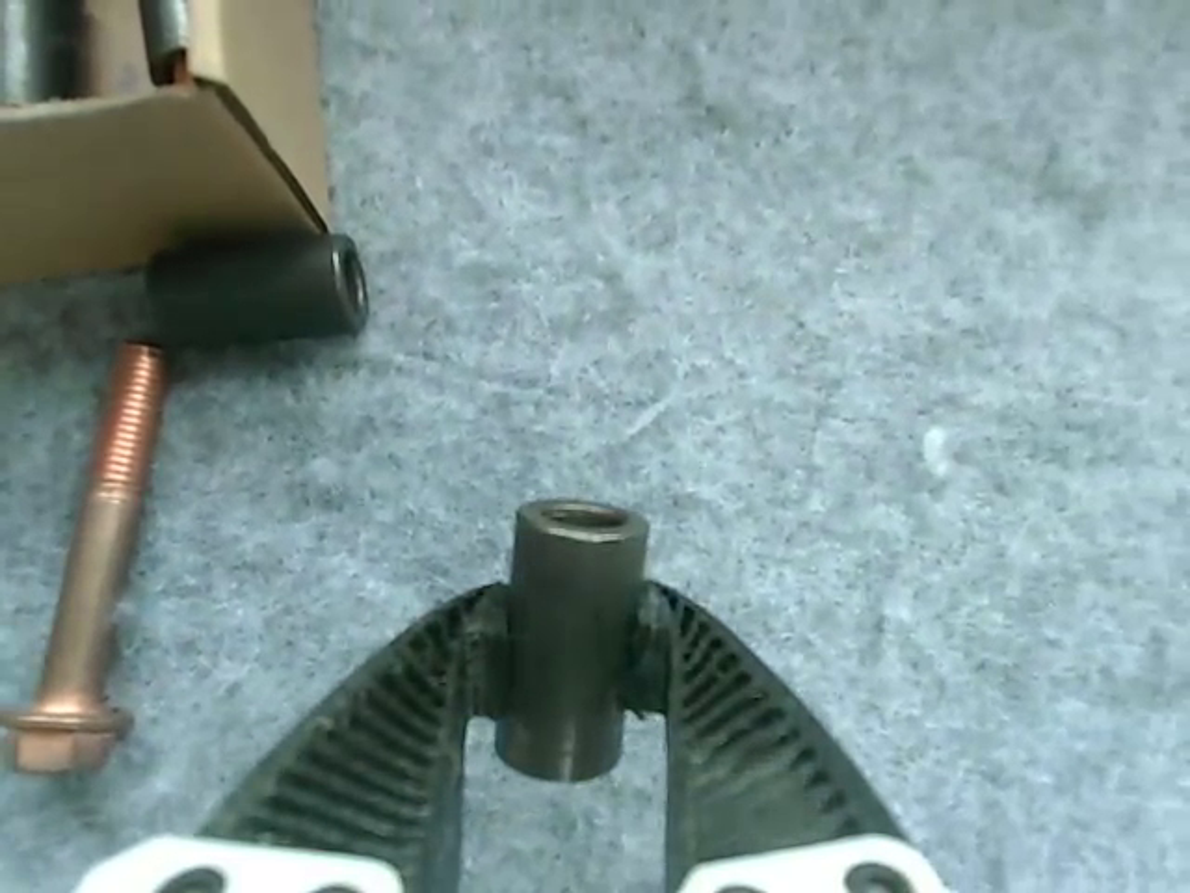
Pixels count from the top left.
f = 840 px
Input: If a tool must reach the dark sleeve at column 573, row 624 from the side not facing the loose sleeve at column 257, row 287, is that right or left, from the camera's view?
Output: right
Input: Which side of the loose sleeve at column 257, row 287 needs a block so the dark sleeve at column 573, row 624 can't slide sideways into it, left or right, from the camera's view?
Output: right
